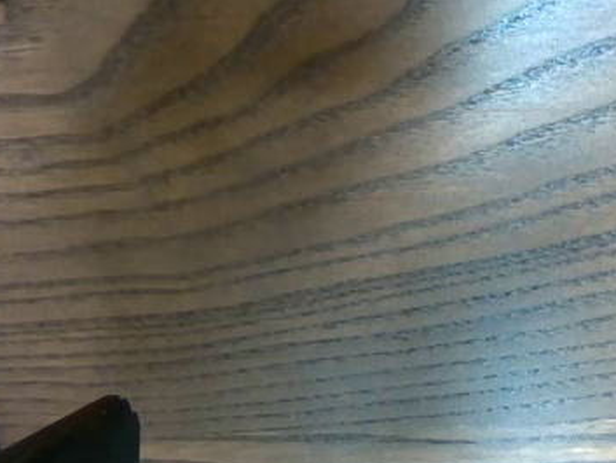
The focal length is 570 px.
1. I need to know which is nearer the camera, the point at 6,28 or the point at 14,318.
point at 6,28
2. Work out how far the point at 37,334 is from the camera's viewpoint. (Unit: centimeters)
16.5
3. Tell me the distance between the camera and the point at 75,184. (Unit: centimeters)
14.8
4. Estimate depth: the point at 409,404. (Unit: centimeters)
15.2
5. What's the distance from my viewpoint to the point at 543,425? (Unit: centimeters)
14.8
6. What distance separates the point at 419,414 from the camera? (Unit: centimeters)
15.3
